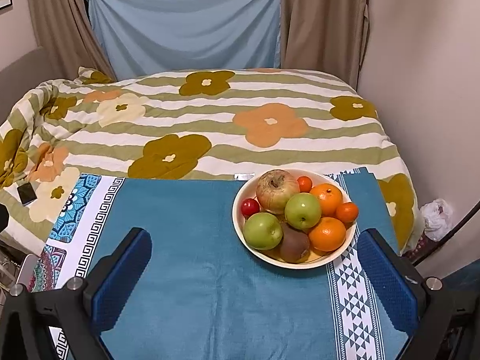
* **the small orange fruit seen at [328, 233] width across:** 5.5 centimetres
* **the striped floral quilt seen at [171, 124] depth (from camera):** 94.0 centimetres
